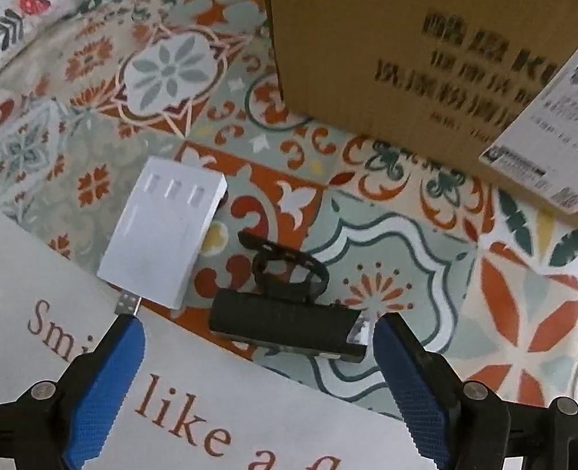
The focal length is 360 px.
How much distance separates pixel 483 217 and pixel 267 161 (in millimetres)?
131

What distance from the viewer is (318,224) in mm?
189

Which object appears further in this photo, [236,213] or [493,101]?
[236,213]

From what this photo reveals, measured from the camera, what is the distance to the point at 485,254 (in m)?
0.18

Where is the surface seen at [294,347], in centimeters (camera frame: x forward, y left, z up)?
(15.0, -0.3, -4.9)

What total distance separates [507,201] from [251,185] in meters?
0.16

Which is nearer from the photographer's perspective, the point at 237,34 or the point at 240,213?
the point at 240,213

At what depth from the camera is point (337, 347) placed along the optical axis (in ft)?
0.47

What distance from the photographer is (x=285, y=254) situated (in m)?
0.17

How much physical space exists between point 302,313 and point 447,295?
0.268ft

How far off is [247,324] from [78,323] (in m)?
0.11

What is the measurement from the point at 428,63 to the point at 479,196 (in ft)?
0.31

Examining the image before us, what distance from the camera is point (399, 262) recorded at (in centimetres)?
18.1

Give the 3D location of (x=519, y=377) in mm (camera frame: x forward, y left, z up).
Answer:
(156, -129, -79)

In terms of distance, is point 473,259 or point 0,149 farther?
point 0,149

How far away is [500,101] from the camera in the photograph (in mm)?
127

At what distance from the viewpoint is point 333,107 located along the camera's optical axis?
18.6 centimetres

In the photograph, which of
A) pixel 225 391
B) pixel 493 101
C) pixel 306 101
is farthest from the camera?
pixel 306 101

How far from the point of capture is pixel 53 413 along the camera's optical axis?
2.45 inches

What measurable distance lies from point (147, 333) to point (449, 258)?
0.17 meters

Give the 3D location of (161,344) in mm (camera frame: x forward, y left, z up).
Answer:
(174, 67, -59)

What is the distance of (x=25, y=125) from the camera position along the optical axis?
23.0 centimetres

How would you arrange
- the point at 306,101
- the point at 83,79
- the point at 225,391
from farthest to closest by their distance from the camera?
the point at 83,79 > the point at 306,101 > the point at 225,391
